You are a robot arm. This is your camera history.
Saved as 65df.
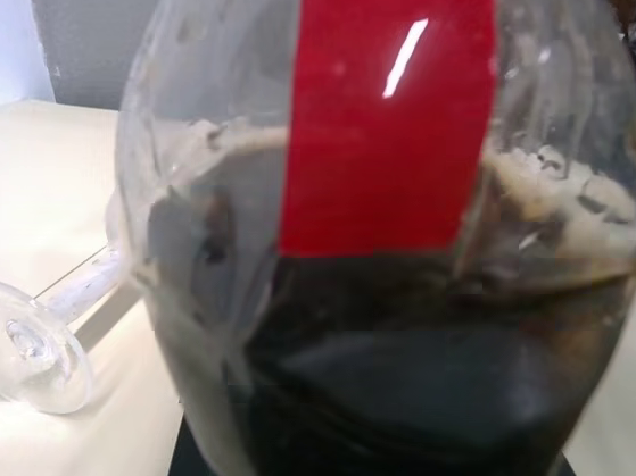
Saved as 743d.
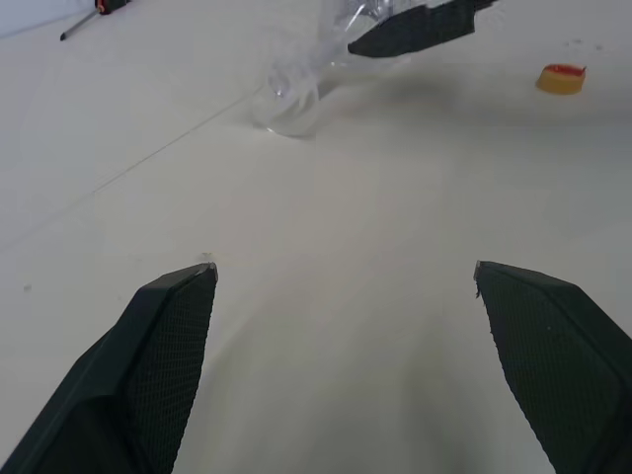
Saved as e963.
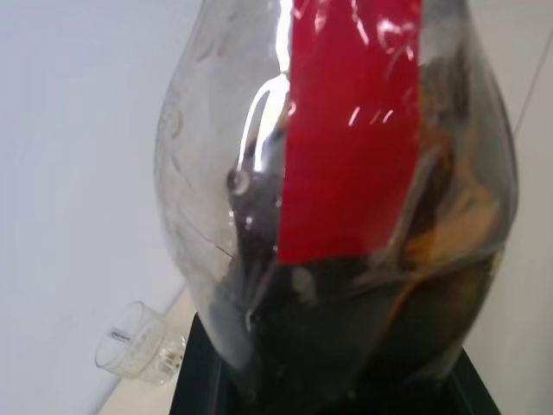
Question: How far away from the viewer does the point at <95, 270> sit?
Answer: Roughly 0.454 metres

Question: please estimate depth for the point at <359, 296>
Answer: Roughly 0.068 metres

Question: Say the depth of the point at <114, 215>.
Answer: Roughly 0.467 metres

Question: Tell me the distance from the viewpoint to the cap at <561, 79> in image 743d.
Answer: Roughly 0.291 metres

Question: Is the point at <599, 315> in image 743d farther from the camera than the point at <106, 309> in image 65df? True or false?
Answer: False

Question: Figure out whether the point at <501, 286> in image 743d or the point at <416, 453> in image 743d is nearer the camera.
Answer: The point at <501, 286> in image 743d

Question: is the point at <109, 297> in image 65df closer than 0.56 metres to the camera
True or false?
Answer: True

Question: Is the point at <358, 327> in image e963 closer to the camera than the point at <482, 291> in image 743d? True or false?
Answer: True

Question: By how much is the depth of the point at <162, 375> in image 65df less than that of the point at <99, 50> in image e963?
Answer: 0.241 metres

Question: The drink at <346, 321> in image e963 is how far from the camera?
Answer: Roughly 0.063 metres

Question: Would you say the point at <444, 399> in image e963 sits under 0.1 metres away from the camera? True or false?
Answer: True

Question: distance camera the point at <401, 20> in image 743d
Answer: Roughly 0.228 metres

